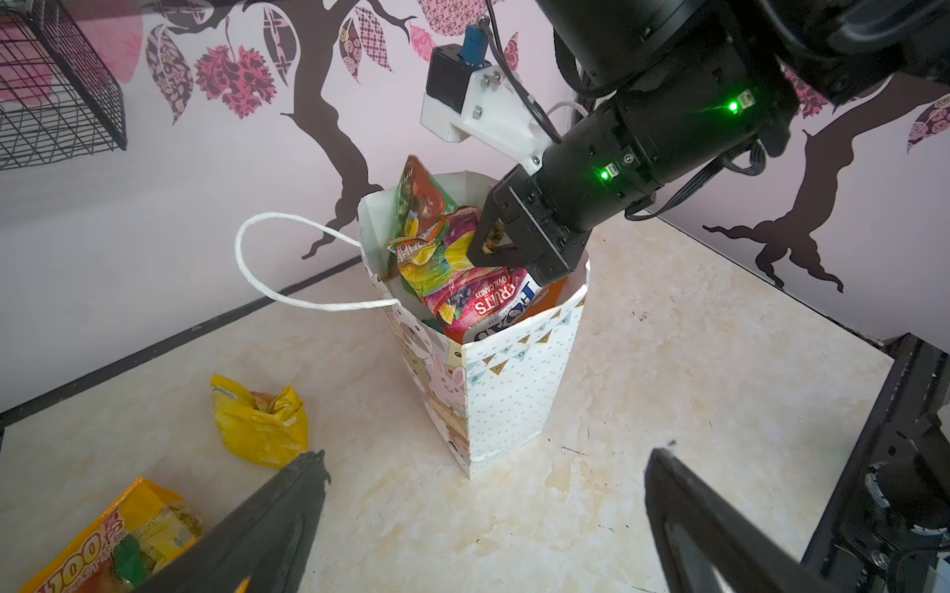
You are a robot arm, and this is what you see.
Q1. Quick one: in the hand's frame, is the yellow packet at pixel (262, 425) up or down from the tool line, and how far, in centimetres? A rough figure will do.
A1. You'd move 22 centimetres down.

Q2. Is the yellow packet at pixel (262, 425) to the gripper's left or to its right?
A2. That's left.

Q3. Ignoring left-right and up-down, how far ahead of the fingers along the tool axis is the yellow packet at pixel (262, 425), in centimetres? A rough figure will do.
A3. 21 centimetres along the approach axis.

